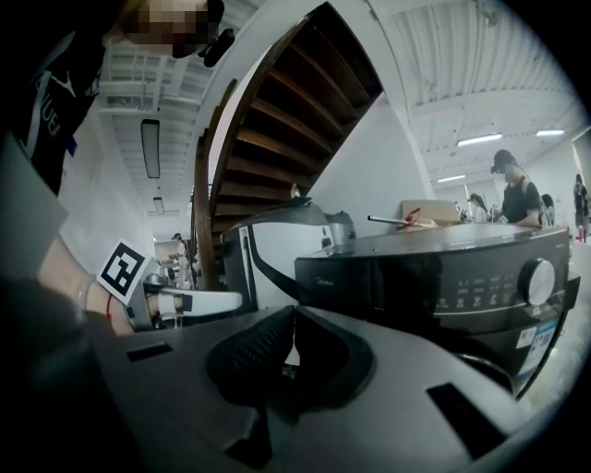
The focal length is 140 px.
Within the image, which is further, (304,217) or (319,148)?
(319,148)

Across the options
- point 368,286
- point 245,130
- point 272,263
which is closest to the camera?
point 368,286

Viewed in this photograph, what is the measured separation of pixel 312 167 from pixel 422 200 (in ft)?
4.423

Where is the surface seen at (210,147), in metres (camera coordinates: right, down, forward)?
(-0.946, -0.968, 1.209)

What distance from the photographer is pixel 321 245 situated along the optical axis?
0.711 m

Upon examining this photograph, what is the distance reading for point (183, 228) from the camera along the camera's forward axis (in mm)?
4159

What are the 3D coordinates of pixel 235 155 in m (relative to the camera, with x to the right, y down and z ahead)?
(-0.589, -0.765, 1.140)

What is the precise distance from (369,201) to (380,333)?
1.763m

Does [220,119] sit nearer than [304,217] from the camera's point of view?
No

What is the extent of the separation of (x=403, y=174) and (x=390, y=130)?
0.569 metres

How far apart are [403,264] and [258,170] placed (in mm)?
1479

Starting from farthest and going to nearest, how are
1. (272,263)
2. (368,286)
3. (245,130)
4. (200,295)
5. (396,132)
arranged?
(396,132) → (245,130) → (272,263) → (368,286) → (200,295)

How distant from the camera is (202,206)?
133.8cm

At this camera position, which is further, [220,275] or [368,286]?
[220,275]

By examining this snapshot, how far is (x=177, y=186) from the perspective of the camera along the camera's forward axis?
2.551 metres

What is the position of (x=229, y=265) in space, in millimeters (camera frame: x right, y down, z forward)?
(-437, 186, 833)

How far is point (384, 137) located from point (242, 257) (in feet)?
6.401

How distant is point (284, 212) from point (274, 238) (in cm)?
14.0

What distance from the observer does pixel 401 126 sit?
1155mm

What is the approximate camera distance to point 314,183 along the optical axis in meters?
1.937

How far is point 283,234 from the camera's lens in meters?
0.630

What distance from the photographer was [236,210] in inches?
62.47

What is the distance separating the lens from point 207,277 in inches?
51.49
